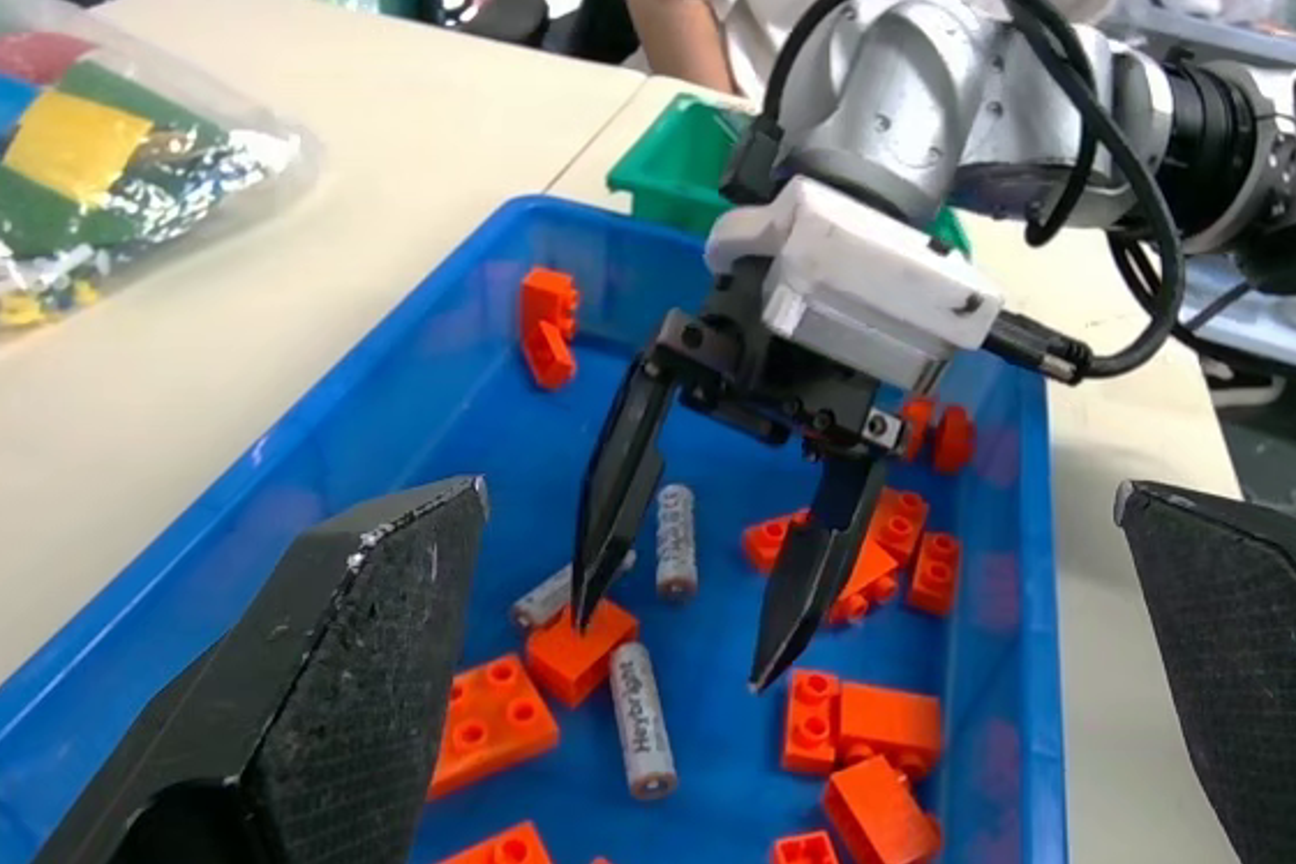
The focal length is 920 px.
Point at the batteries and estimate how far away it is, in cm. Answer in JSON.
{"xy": [643, 717], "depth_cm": 25.6}
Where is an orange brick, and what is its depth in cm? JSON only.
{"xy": [581, 650], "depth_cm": 26.8}
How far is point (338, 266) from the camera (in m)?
0.45
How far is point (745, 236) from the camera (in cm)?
23.2
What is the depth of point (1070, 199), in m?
0.28
